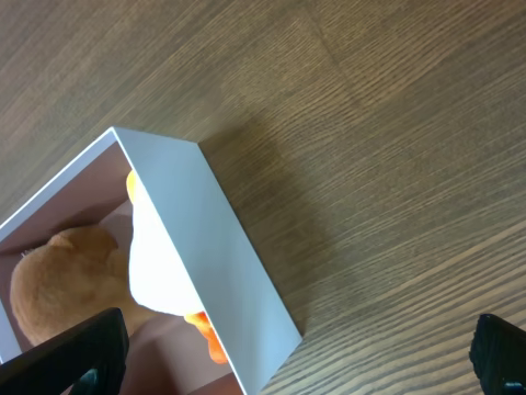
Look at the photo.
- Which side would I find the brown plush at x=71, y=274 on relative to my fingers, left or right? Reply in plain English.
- Compared with the jaws, the brown plush at x=71, y=274 is off to the left.
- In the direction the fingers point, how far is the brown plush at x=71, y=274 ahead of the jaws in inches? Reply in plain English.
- The along-axis distance from the fingertips to the brown plush at x=71, y=274 works out to 6.3 in.
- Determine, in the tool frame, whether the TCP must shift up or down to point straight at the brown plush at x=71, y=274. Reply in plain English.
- In the gripper frame, the vertical direction toward the brown plush at x=71, y=274 is down.
